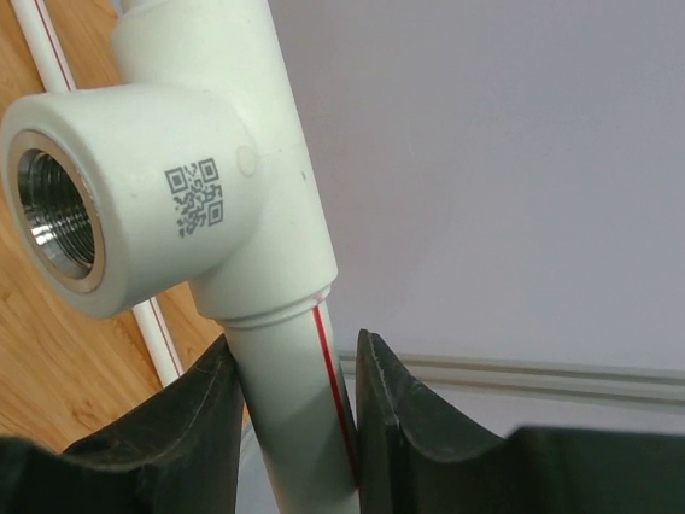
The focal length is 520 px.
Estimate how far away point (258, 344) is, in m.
0.12
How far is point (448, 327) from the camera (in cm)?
61.8
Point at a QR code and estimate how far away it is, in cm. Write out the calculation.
Position in the image: (194, 184)
Opposite edges: (189, 164), (204, 226)
Span in pixels = √((204 - 189)² + (226 - 164)²) = 64 px
Physical span ≈ 1.1 cm
Depth = focal length × physical span / span in pixels = 520 × 1.1 / 64 = 8.9 cm
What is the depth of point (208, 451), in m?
0.09
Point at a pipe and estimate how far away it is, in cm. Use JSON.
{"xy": [154, 325], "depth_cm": 51.8}
